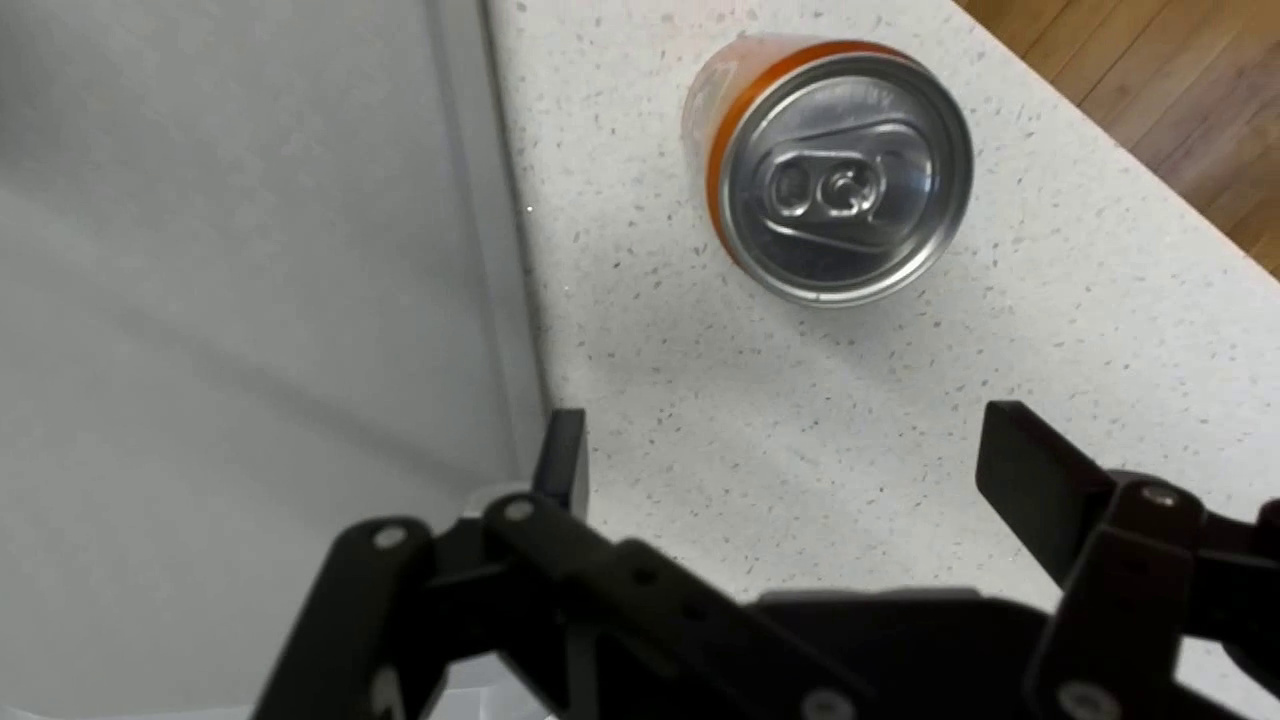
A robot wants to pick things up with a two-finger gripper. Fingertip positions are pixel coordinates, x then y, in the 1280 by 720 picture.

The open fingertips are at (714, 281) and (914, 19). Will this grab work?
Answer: Yes

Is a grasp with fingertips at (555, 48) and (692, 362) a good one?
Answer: No

